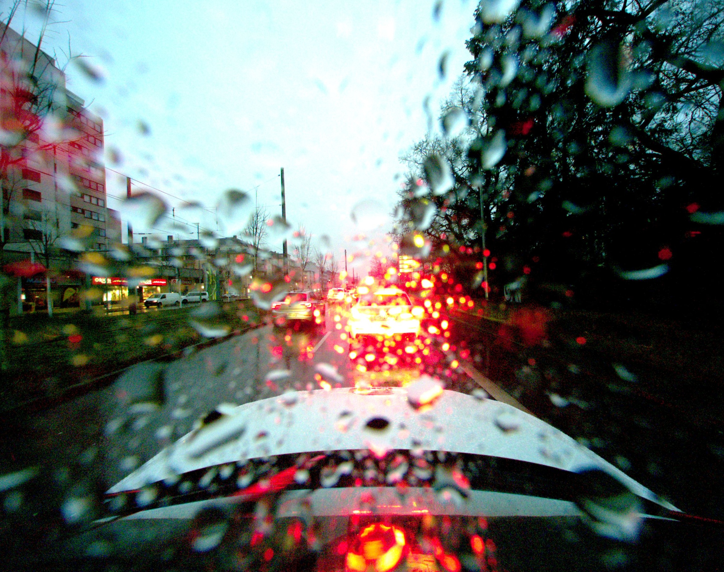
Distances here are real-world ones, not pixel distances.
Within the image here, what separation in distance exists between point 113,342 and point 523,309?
12.1 m

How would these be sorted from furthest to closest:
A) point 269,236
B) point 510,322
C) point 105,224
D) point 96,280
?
point 105,224
point 96,280
point 269,236
point 510,322

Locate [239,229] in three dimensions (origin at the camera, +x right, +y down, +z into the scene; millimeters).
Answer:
(-6602, -2810, 13984)

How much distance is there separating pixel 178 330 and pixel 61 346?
9.42 ft

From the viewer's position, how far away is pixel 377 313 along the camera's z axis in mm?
6459

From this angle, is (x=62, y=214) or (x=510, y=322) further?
(x=62, y=214)

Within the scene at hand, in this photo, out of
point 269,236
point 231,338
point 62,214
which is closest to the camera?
point 231,338

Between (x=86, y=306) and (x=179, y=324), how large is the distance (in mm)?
38754

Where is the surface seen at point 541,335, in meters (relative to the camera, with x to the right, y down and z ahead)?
(4.64, 1.34, 7.20)

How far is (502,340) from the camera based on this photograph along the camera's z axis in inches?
293

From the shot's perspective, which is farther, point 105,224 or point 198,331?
point 105,224

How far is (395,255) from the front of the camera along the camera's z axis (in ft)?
118

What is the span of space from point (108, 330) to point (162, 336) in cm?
442

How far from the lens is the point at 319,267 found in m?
34.7

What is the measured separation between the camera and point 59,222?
1634 inches

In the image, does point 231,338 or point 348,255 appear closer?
point 231,338

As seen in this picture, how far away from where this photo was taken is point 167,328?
34.7 feet

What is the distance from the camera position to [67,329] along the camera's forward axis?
11300 millimetres

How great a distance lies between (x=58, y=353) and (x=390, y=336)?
796 cm

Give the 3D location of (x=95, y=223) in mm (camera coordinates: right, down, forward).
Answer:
(-49553, -11025, 49468)

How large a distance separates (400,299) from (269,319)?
7867 mm

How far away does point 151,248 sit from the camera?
102 ft

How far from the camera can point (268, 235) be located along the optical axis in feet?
48.0
